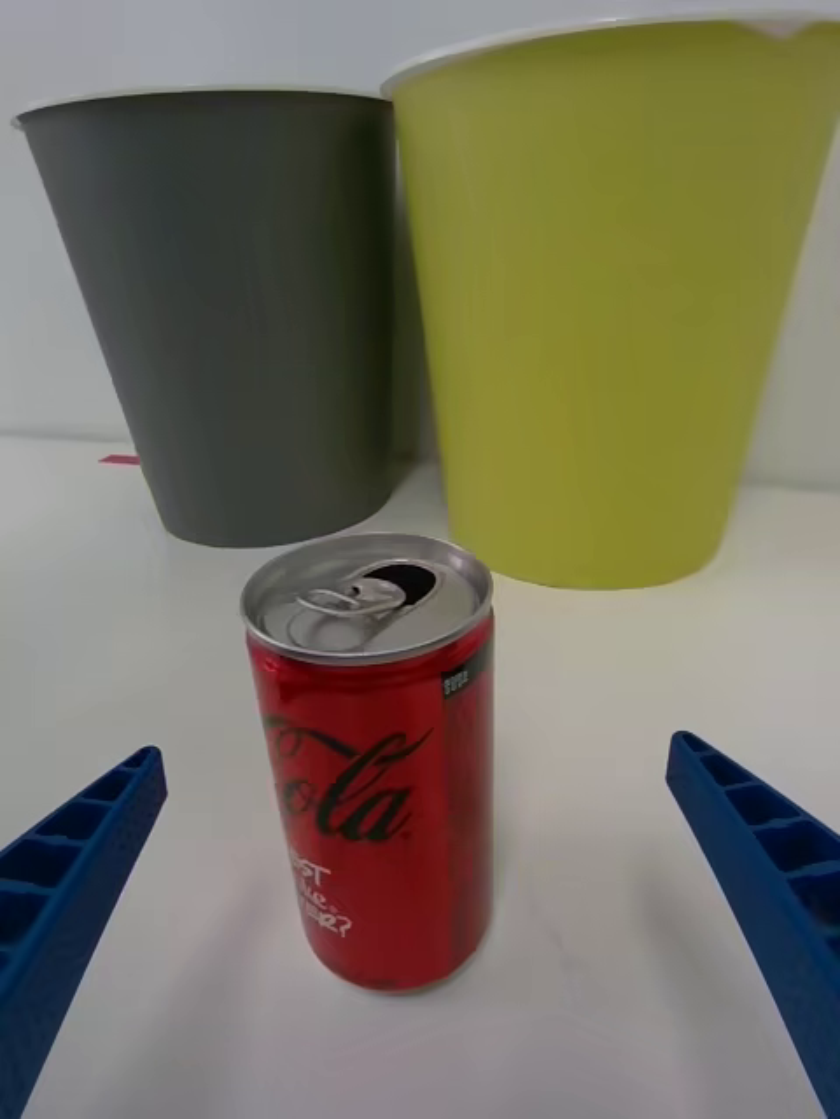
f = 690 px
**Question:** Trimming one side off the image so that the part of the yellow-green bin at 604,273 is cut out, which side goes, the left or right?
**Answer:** Right

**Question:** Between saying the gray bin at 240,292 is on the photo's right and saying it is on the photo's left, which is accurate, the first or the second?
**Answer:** The second

